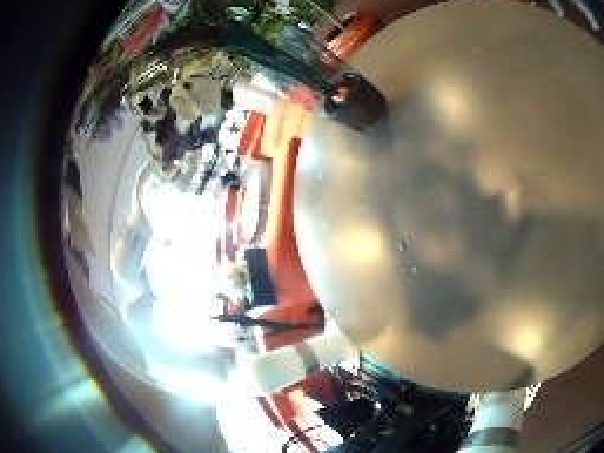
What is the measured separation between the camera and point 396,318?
26.8 centimetres

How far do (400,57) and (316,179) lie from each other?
15.35 inches

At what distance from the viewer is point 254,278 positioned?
3.651 feet

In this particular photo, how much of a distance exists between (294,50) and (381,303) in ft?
1.46

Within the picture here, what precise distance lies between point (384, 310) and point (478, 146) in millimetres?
323

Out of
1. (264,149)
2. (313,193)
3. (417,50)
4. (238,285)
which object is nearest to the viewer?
(417,50)

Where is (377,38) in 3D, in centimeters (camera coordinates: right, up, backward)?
(15.5, 55.5, -31.0)

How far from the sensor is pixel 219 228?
16.717 feet

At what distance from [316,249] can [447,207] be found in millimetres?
350

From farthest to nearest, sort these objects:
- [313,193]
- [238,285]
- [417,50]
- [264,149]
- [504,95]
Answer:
[264,149] > [238,285] > [313,193] > [417,50] > [504,95]

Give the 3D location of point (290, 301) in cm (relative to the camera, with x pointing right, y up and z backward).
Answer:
(-10.7, -52.5, -127.1)

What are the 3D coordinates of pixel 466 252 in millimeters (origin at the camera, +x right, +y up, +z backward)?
(211, -45, -166)

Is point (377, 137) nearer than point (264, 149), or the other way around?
point (377, 137)

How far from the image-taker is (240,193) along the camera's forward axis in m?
3.46

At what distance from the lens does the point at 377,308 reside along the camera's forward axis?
305 mm

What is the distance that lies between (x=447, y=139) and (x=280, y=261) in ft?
3.37

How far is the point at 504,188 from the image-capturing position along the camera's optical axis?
0.376 ft

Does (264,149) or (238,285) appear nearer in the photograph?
(238,285)

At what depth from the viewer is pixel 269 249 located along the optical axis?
1.17m

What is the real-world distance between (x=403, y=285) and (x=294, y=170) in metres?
0.89

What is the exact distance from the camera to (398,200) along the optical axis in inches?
10.42

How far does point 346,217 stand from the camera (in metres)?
0.38

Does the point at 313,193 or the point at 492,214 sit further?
the point at 313,193
